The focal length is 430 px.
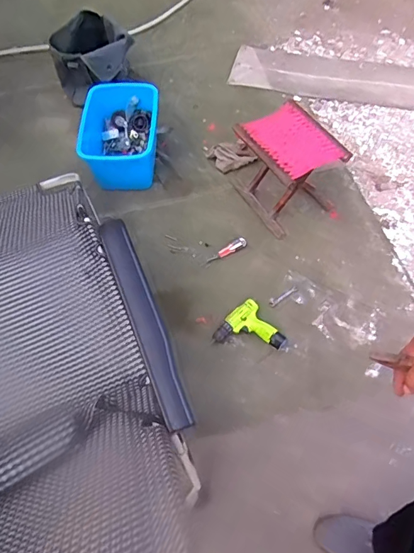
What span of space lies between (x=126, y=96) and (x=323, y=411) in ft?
4.356

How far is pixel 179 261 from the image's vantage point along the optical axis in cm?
152.1

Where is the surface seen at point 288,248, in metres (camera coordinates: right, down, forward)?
(0.280, -0.096, 1.473)

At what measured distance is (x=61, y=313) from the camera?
3.473ft

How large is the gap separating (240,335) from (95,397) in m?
0.527

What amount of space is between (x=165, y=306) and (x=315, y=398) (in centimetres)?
52.6

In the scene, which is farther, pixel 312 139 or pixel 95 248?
pixel 312 139

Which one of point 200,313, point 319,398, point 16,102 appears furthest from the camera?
point 16,102

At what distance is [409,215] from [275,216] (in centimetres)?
47.2

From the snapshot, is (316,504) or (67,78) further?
(67,78)

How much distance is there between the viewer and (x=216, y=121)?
6.106 feet

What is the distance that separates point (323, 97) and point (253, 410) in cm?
133.2

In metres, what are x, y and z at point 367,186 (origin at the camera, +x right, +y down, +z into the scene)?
(0.596, -0.335, 1.588)

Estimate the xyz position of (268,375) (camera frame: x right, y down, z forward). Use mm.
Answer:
(182, 293, 1273)

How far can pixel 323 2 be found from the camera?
2.102 meters

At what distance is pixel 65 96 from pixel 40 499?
1688 millimetres

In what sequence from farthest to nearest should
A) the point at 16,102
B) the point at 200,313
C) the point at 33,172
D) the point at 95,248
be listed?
the point at 16,102, the point at 33,172, the point at 200,313, the point at 95,248

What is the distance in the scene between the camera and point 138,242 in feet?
4.951

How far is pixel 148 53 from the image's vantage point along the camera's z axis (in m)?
1.947

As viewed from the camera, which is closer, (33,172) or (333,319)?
(333,319)

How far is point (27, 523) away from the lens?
2.091 feet

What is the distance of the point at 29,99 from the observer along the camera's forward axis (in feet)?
6.084

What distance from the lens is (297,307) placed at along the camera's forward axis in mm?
1420
